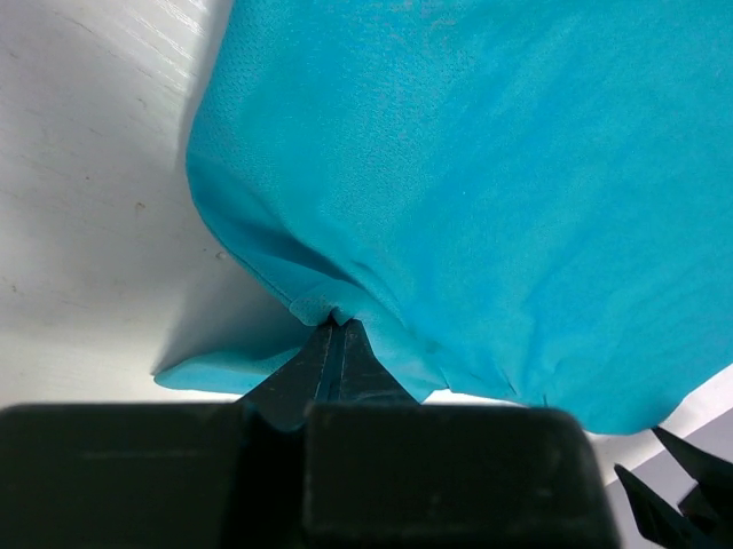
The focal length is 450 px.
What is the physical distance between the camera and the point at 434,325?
23.9 cm

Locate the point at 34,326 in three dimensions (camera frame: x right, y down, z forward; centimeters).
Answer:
(-12.0, 1.8, 16.5)

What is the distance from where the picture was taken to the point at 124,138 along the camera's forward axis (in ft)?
0.431

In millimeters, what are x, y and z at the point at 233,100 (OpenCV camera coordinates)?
(-36, -52, 130)

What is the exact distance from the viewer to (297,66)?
0.130m

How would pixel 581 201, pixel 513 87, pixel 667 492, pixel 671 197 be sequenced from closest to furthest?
pixel 513 87 → pixel 581 201 → pixel 671 197 → pixel 667 492

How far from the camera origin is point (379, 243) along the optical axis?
0.187 metres

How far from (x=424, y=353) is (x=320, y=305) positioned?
11.2cm

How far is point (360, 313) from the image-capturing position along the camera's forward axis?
0.622ft

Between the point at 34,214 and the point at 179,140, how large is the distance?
51mm

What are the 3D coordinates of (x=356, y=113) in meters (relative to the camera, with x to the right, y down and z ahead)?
(0.000, -0.054, 0.146)

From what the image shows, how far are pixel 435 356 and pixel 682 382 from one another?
1.160 feet

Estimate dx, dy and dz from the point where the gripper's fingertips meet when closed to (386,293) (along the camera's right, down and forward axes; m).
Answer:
(0.019, -0.010, 0.058)

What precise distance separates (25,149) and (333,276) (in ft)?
0.359

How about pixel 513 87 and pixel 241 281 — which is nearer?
pixel 513 87

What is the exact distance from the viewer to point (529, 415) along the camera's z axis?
34 millimetres

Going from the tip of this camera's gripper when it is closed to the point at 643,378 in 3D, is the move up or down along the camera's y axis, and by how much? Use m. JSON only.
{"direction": "down", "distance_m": 0.076}

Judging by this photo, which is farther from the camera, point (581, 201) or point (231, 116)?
point (581, 201)

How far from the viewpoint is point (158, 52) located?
0.120 m

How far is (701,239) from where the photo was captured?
0.279m

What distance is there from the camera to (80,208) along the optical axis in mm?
141

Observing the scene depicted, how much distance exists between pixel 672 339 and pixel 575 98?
301 millimetres

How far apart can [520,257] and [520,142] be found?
0.067 meters

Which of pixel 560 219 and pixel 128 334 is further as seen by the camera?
pixel 560 219

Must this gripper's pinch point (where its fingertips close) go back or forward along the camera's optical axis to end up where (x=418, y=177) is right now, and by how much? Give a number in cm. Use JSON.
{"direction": "forward", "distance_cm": 2.3}

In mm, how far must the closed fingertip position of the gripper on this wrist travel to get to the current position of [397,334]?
85

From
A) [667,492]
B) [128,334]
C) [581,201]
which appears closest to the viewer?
[128,334]
